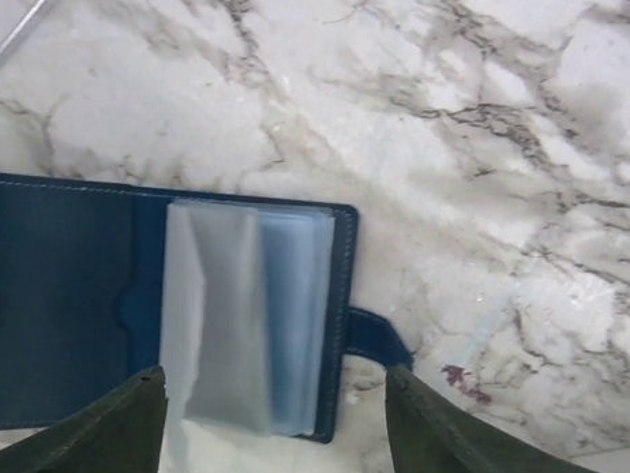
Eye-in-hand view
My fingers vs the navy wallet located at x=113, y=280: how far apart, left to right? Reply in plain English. 2.8 inches to the left, more or less.
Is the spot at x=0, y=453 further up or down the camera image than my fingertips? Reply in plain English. In the camera image, the spot at x=0, y=453 appears further down.
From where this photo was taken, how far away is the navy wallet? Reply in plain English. Depth: 8.9 inches.
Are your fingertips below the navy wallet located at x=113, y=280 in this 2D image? Yes.
